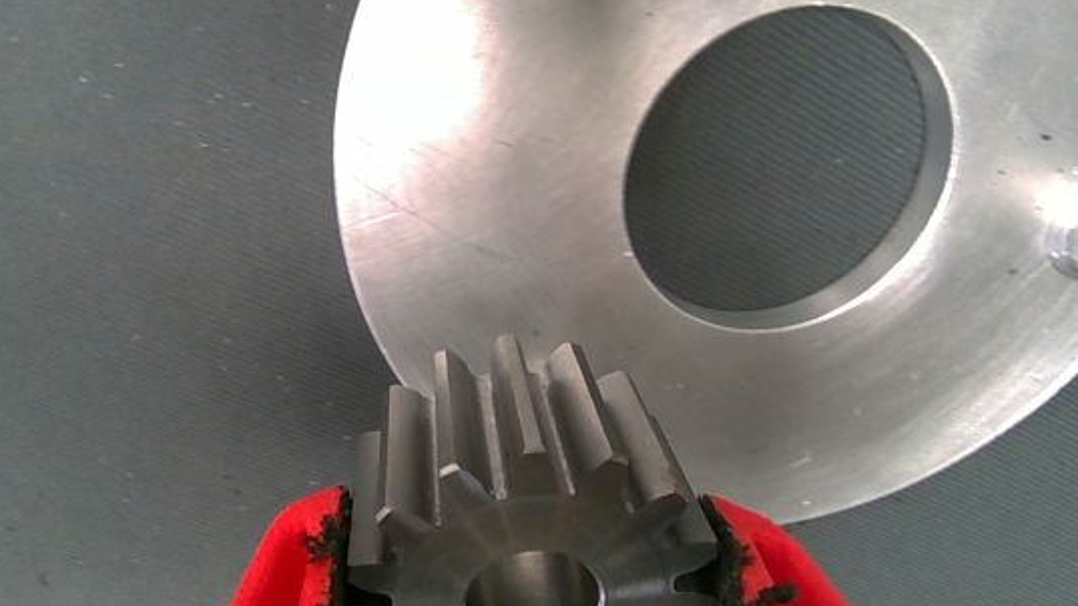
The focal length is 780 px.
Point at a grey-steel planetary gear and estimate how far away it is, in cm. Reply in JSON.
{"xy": [530, 530], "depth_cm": 8.1}
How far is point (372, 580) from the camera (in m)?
0.082
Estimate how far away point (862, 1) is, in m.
0.107
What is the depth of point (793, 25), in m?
0.111
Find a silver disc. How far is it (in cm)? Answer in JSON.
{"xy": [512, 53], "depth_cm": 10.8}
